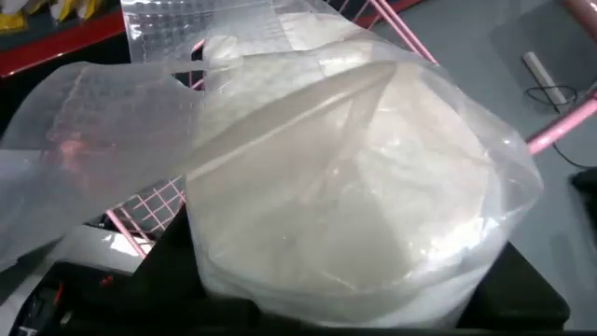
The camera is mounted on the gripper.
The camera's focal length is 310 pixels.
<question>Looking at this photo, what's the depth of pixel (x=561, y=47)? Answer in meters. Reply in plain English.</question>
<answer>The depth at pixel (x=561, y=47) is 1.44 m.</answer>
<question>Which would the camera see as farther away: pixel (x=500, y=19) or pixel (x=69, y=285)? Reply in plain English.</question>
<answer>Comparing pixel (x=69, y=285) and pixel (x=500, y=19), the more distant object is pixel (x=500, y=19).</answer>
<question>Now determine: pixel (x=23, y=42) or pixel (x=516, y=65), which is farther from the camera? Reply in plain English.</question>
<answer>Comparing how far pixel (x=23, y=42) and pixel (x=516, y=65) are from the camera, the farther is pixel (x=516, y=65).</answer>
